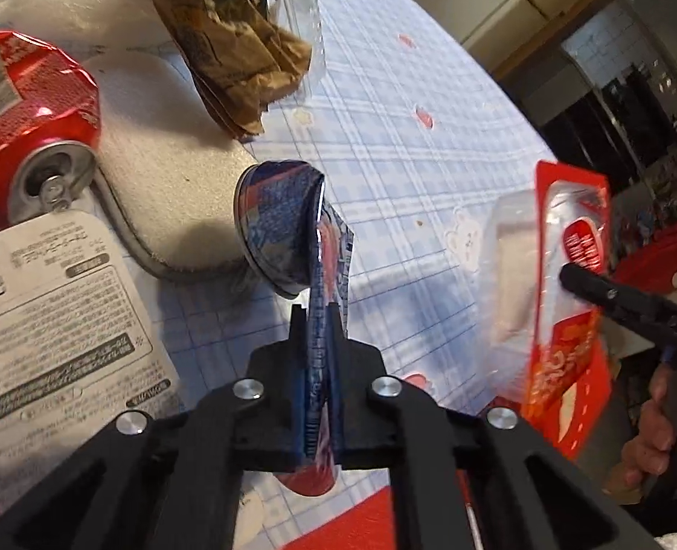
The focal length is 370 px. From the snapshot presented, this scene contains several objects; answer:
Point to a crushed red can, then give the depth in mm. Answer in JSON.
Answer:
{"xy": [8, 133], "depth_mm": 94}

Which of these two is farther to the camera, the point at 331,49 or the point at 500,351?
the point at 331,49

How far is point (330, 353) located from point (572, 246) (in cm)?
18.6

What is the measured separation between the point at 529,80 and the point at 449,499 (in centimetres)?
327.5

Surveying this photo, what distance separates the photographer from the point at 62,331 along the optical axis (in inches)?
3.96

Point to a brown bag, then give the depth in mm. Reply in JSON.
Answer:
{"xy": [227, 19], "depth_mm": 117}

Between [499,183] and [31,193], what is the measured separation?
417 millimetres

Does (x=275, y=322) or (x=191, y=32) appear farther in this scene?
(x=275, y=322)

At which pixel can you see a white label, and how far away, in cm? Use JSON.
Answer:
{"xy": [34, 320], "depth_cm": 9.4}

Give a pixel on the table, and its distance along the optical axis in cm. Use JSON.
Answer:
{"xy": [401, 110], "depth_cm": 32.7}

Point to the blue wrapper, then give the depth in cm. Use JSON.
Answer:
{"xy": [293, 223], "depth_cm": 11.5}

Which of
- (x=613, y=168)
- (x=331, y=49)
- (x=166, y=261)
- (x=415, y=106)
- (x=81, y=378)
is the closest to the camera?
(x=81, y=378)

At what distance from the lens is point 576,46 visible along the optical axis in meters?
2.607

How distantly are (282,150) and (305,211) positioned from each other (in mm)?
131

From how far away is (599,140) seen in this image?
2499 mm

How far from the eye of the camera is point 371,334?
217 mm

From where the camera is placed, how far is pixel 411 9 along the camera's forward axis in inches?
18.78

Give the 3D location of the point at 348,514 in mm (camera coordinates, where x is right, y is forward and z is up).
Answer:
(8, 168, -128)

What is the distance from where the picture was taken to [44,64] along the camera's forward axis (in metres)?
0.111

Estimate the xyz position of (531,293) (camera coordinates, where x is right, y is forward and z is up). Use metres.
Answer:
(0.111, 0.195, -0.013)

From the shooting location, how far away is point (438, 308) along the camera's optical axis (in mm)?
257

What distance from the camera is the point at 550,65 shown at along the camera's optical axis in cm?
232.0
